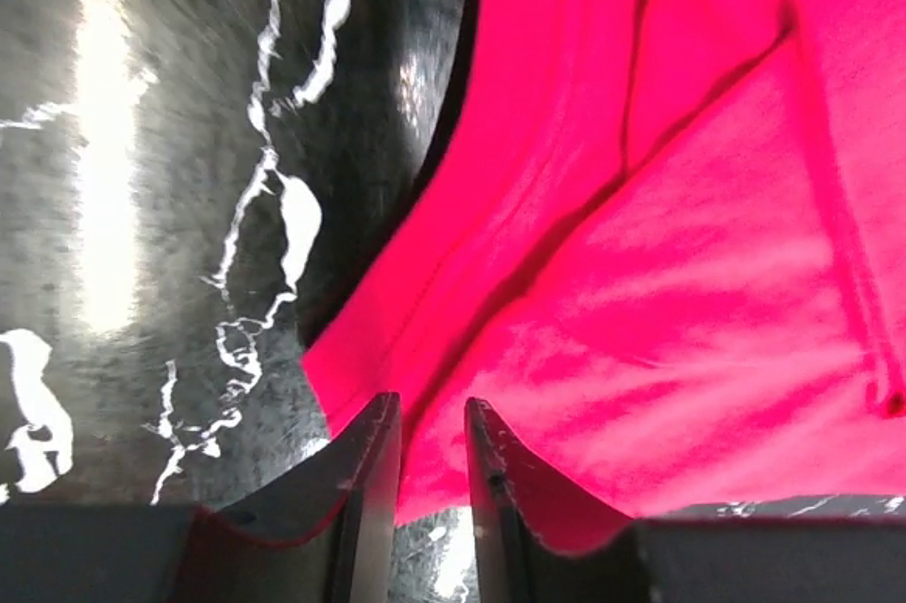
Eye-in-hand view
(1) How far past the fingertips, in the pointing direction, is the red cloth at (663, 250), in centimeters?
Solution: 3.5 centimeters
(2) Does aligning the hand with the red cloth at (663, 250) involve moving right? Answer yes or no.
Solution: yes
